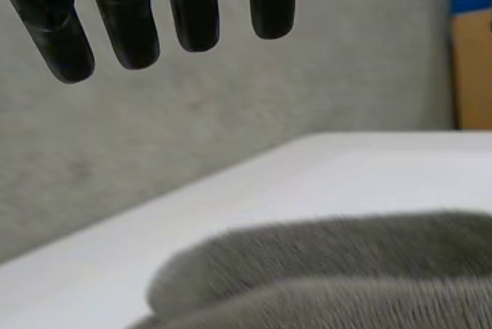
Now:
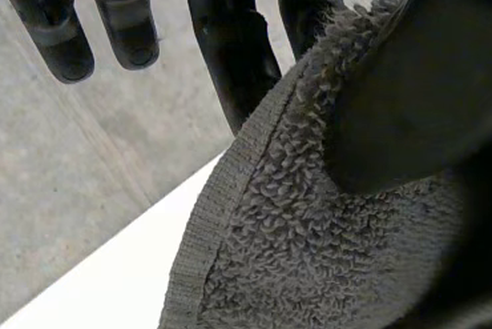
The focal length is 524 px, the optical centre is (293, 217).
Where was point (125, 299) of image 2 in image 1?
out of view
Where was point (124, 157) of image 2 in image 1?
out of view
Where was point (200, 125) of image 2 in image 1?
[16, 215]
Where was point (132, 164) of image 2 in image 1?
out of view
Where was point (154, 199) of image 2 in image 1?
out of view
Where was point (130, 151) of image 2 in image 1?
out of view
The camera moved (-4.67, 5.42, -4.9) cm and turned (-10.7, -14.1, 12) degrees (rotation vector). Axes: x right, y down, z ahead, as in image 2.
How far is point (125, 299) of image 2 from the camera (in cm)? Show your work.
Match in image 1: out of view, so can't triangulate
Depth ~ 47.6 cm
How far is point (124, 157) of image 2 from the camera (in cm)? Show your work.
Match in image 1: out of view, so can't triangulate
Depth ~ 66.0 cm
